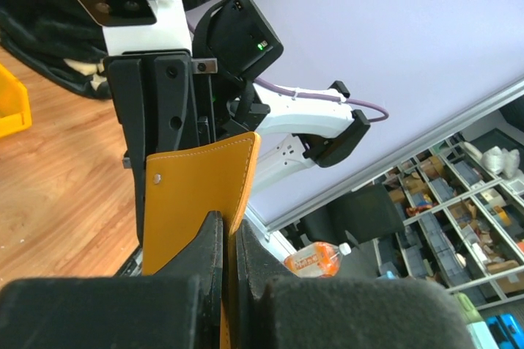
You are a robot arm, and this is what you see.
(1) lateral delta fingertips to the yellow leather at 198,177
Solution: left: 1.6 centimetres
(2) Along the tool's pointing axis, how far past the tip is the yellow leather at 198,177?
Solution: 1.7 centimetres
